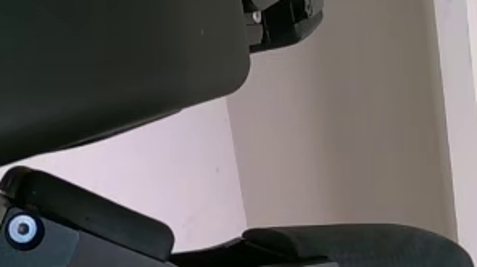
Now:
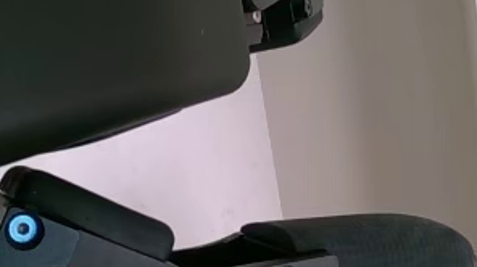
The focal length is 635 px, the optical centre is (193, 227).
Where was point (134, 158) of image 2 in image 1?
[95, 173]
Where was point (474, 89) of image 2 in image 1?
[432, 94]
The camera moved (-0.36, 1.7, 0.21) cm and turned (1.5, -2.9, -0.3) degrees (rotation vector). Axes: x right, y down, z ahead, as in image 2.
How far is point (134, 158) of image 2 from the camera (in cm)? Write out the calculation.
In image 1: (95, 173)
Lens distortion: small
Without the rotation = (95, 173) rotated by (-1.5, 2.9, 0.3) degrees = (128, 190)
Parallax in y = 190 − 158 = 32 px
Pixels from centre = 190 − 227 = -37 px
Depth = (focal length × move down − pixels from centre × move ahead) / parallax = (635 × 1.7 − (-37) × 0.21) / 32 = (1079.5 − (-7.77)) / 32 = 1087.27 / 32 = 34.0 cm
